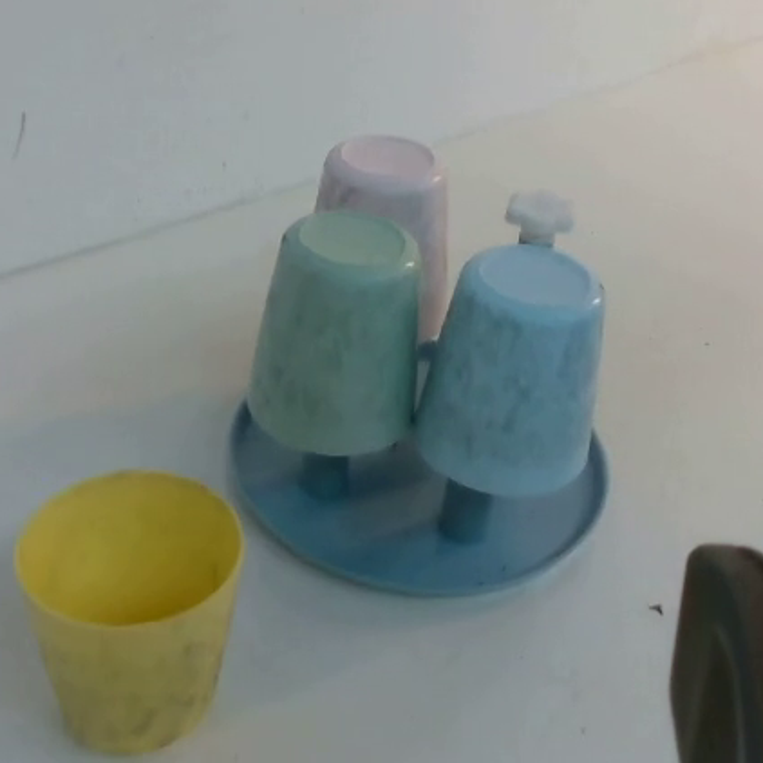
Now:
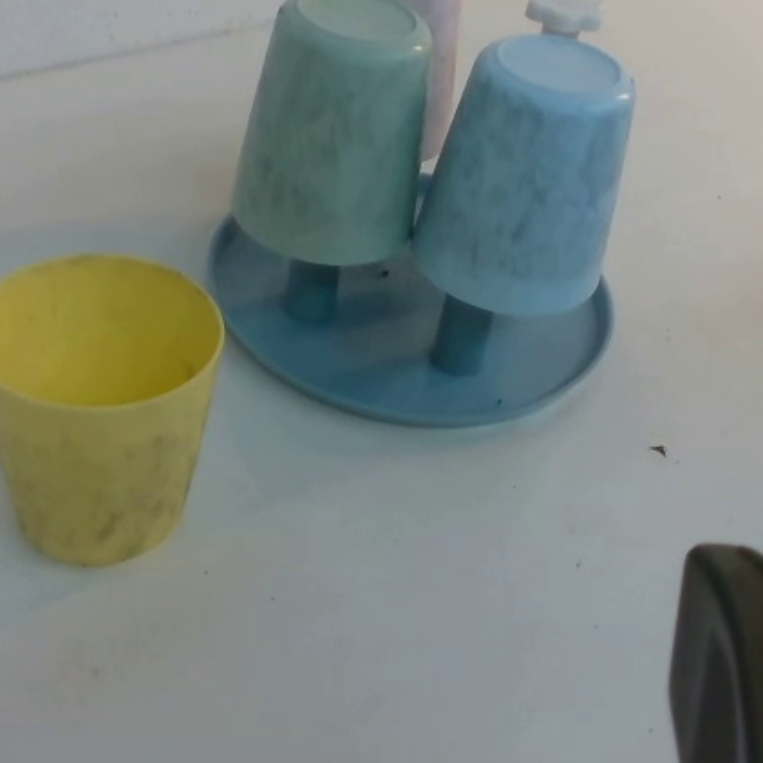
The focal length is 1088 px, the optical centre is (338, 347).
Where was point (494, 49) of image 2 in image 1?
[476, 265]
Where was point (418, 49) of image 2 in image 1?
[409, 266]
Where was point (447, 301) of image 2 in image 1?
[449, 481]
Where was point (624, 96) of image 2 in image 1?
[595, 302]
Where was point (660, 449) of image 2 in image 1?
[658, 608]
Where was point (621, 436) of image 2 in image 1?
[619, 598]
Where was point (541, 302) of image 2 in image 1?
[533, 485]
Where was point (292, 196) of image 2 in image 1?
[302, 396]
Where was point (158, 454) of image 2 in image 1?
[188, 659]
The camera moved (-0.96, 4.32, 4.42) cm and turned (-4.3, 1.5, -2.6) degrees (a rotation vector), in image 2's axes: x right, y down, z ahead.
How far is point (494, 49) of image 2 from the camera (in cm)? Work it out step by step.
In image 1: (476, 265)
Lens distortion: small
Corrected for the turn = (476, 265) rotated by (4.3, -1.5, 2.6) degrees = (454, 188)
Disparity in y = 188 - 49 = 139 px
Pixels from centre = 188 - 347 = -159 px
Depth = (focal length × move down - pixels from centre × move ahead) / disparity = (1088 × 4.32 - (-159) × 4.42) / 139 = (4700.16 - (-702.78)) / 139 = 5402.94 / 139 = 38.9 cm
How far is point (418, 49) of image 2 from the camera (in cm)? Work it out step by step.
In image 1: (409, 266)
Lens distortion: small
Corrected for the turn = (409, 266) rotated by (4.3, -1.5, 2.6) degrees = (386, 186)
Disparity in y = 186 - 49 = 137 px
Pixels from centre = 186 - 347 = -161 px
Depth = (focal length × move down - pixels from centre × move ahead) / disparity = (1088 × 4.32 - (-161) × 4.42) / 137 = (4700.16 - (-711.62)) / 137 = 5411.78 / 137 = 39.5 cm
